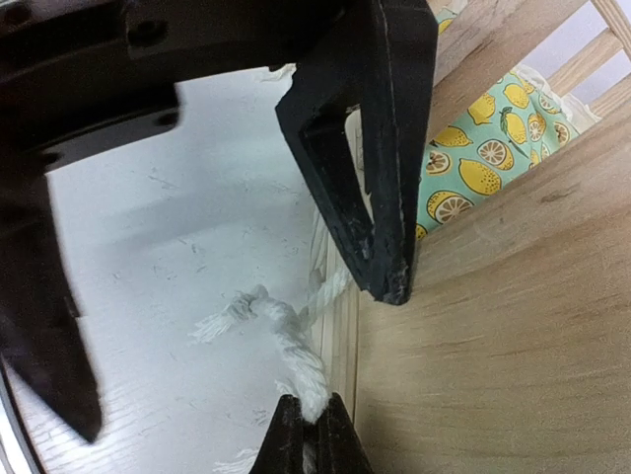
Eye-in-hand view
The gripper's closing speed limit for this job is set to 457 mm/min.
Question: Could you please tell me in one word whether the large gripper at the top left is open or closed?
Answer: Open

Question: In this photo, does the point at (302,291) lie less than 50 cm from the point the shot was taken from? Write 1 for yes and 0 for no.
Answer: 1

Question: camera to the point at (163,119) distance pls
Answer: 9.1 cm.

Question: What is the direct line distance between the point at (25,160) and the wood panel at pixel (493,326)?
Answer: 12.5 cm.

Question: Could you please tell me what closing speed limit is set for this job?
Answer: 457 mm/min

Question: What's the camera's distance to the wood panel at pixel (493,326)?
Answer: 6.1 cm.

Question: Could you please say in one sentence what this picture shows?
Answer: A close-up view shows black gripper fingers near a frayed white rope beside a light wooden structure, with lemon-print fabric behind it.

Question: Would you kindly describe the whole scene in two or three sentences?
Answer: Black gripper parts fill the left and top of the view, and another black pointed piece at the bottom meets a white twisted rope with frayed ends. To the right is a light wooden structure with slats, and a teal fabric printed with yellow lemons is visible behind it. A pale, scuffed surface lies beneath the rope.

